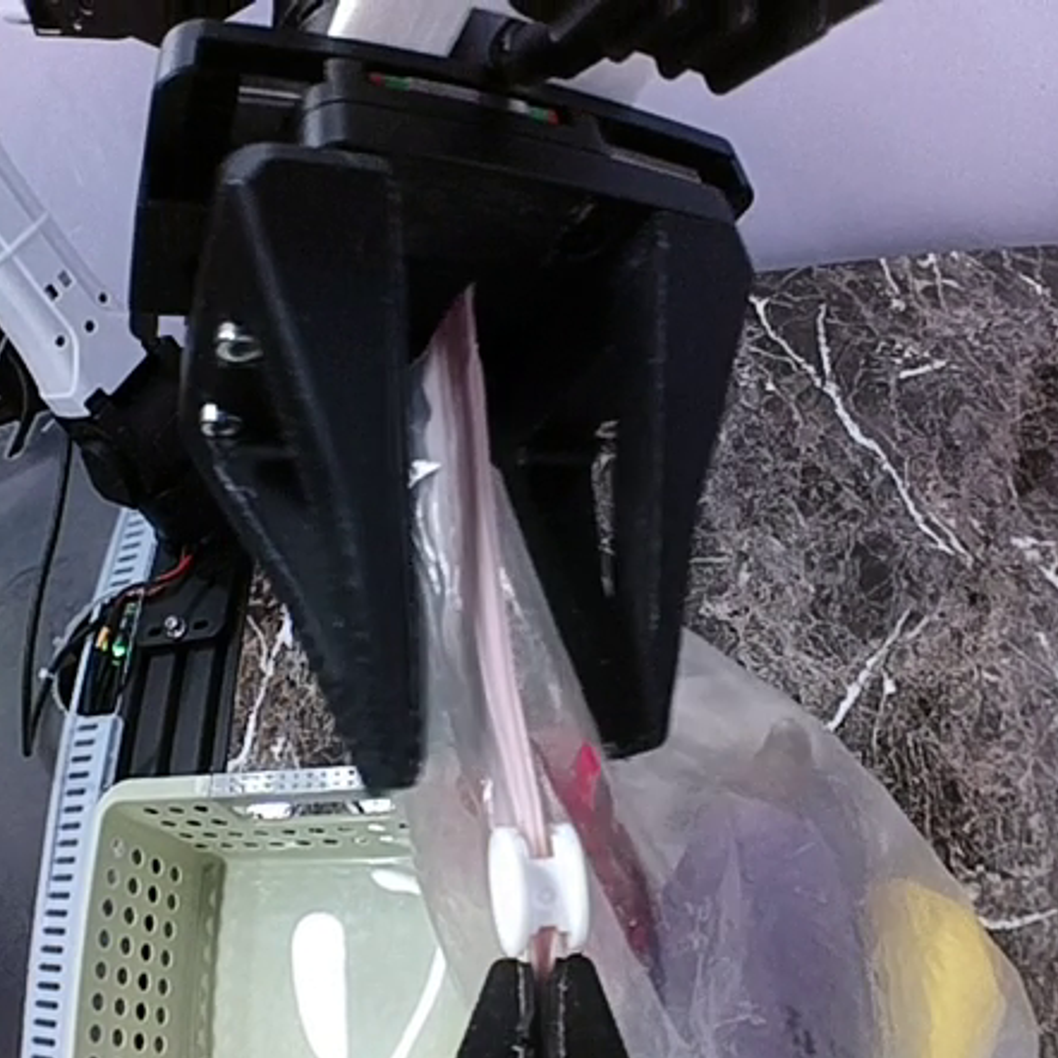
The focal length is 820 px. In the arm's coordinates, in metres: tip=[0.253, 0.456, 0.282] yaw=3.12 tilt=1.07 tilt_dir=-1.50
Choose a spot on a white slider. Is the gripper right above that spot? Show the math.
White slider: at (539, 882)
Spot straight below the gripper: (648, 1054)
Offset right in the image ~ 0.002 m
Offset up in the image ~ 0.012 m
Image right, in the arm's axes = (cos(yaw), sin(yaw)) = (cos(3.12), sin(3.12)) = (-1.000, 0.022)
Image up, in the arm's axes = (-sin(yaw), cos(yaw)) = (-0.022, -1.000)
Move = offset right * image right + offset up * image up = 0.002 * (-1.000, 0.022) + 0.012 * (-0.022, -1.000) = (-0.002, -0.012) m
Goal = tip + move = (0.253, 0.456) + (-0.002, -0.012) = (0.251, 0.444) m
Distance to move = sqrt((-0.002)**2 + (-0.012)**2) = 0.012 m
Lined up (within 0.02 m)? 0.012 < 0.02, so yes
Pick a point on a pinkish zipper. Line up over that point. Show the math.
Pinkish zipper: at (496, 647)
Spot straight below the gripper: (648, 1054)
Offset right in the image ~ -0.003 m
Offset up in the image ~ 0.041 m
Image right, in the arm's axes = (cos(yaw), sin(yaw)) = (cos(3.12), sin(3.12)) = (-1.000, 0.022)
Image up, in the arm's axes = (-sin(yaw), cos(yaw)) = (-0.022, -1.000)
Move = offset right * image right + offset up * image up = -0.003 * (-1.000, 0.022) + 0.041 * (-0.022, -1.000) = (0.002, -0.041) m
Goal = tip + move = (0.253, 0.456) + (0.002, -0.041) = (0.255, 0.415) m
Distance to move = sqrt(0.002**2 + (-0.041)**2) = 0.041 m
Lined up before moving (within 0.02 m)? 0.041 >= 0.02, so no
